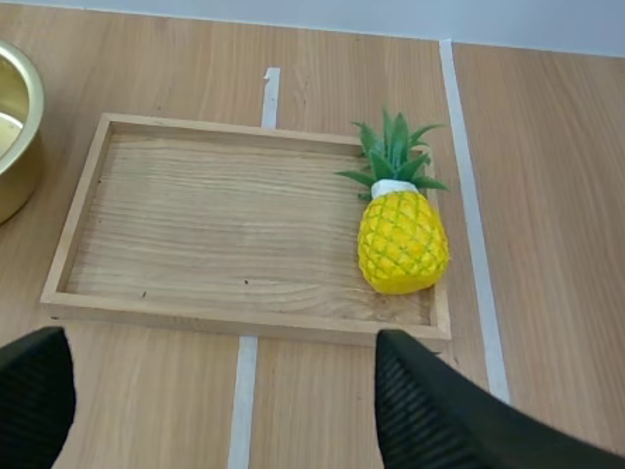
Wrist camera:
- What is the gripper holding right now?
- Nothing
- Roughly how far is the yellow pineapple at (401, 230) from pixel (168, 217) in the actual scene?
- 0.168 m
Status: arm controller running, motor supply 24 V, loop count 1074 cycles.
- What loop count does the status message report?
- The loop count is 1074 cycles.
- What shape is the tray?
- Rectangular
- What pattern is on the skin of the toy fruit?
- It has a criss-cross diamond pattern.
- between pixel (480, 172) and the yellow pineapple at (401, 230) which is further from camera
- Pixel (480, 172)
